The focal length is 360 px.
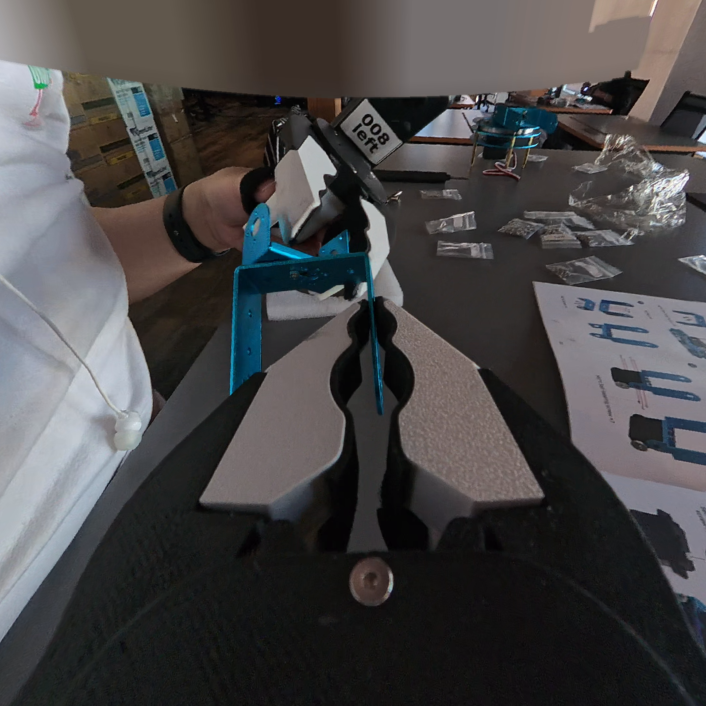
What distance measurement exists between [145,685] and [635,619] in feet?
0.208

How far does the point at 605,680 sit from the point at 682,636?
16mm

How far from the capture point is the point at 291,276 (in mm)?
153

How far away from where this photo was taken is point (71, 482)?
7.21 inches

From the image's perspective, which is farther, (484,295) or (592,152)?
(592,152)

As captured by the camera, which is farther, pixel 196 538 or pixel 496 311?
pixel 496 311

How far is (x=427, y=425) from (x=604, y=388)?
0.206 metres

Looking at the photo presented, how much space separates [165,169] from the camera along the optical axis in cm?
334.8

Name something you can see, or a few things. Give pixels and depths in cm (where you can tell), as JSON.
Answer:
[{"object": "printed instruction sheet", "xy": [670, 368], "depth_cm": 23.4}, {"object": "dark table", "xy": [472, 322], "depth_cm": 29.6}, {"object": "white foam block", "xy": [320, 303]}, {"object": "blue round assembly", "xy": [509, 133], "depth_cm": 55.3}, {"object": "blue metal bracket assembly", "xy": [302, 271], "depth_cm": 15.1}]

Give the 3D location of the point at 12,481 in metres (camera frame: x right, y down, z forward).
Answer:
(-0.133, 0.049, 0.156)

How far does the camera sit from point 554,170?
0.613 meters

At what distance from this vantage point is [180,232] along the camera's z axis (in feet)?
0.951

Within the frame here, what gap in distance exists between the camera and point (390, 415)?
0.747 feet

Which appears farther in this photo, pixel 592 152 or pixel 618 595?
pixel 592 152

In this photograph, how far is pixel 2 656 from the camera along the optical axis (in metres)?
0.153

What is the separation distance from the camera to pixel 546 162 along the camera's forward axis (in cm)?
65.8

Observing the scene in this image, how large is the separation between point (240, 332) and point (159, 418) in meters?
0.123

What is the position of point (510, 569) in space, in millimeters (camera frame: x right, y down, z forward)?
(23, 31, 52)
